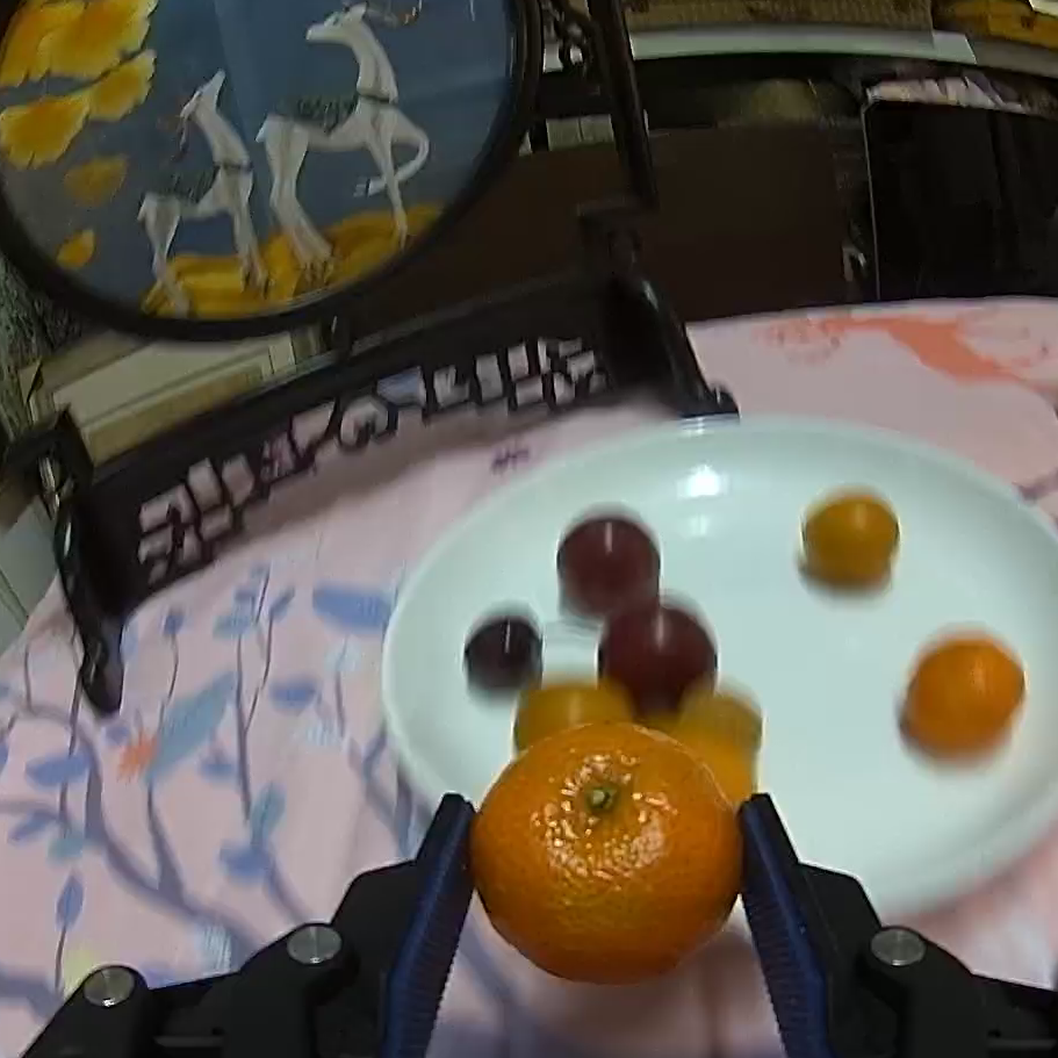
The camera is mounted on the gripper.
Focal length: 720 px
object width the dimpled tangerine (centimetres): 4.3
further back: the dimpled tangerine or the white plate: white plate
